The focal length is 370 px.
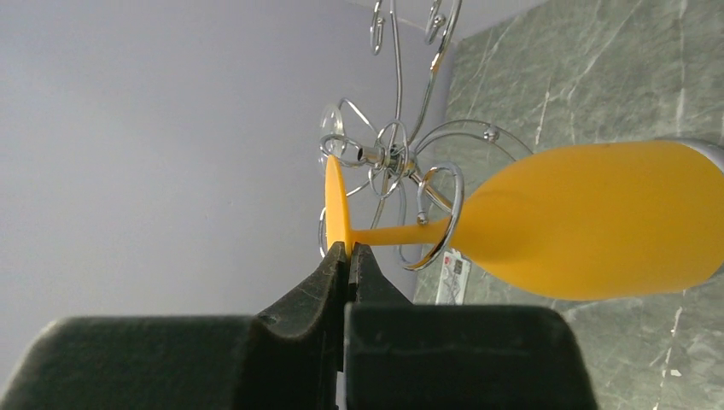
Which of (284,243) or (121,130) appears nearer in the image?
(121,130)

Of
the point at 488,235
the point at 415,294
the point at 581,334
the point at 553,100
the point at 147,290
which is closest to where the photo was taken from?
the point at 488,235

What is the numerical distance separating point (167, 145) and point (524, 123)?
0.606m

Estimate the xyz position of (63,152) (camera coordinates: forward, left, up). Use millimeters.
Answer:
(601, 501, 83)

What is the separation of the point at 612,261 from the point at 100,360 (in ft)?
0.582

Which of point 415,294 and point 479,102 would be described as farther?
point 415,294

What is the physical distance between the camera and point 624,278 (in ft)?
0.527

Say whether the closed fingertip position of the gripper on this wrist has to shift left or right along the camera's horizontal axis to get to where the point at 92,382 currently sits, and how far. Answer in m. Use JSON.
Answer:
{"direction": "left", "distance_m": 0.017}

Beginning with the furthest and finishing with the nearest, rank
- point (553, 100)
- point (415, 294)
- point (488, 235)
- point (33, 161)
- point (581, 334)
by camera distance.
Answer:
point (415, 294) > point (33, 161) > point (553, 100) > point (581, 334) > point (488, 235)

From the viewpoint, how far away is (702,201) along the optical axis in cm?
15.4

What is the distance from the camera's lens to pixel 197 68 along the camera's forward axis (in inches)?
25.62

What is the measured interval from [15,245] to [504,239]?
0.773m

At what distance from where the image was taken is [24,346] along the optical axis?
624 millimetres

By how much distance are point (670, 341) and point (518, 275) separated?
0.320m

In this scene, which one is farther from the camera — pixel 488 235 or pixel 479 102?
pixel 479 102

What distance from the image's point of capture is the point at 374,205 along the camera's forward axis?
80.0 centimetres

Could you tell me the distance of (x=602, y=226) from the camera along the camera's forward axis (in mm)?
152

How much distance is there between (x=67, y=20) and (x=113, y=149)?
0.207m

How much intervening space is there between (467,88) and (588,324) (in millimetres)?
480

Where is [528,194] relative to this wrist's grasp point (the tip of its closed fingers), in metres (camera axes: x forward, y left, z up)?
(0.012, -0.075, 0.023)

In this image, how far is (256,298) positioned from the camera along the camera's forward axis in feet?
2.438

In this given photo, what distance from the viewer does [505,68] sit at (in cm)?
63.6

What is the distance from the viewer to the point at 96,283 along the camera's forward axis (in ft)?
2.115

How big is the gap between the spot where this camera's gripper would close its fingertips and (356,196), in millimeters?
637

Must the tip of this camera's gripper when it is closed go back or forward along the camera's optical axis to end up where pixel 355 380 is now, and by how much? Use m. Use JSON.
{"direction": "back", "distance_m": 0.119}

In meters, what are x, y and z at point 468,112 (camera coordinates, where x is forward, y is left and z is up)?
(0.723, -0.195, 0.178)

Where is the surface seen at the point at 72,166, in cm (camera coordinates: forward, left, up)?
(60.8, 49.1, 6.2)
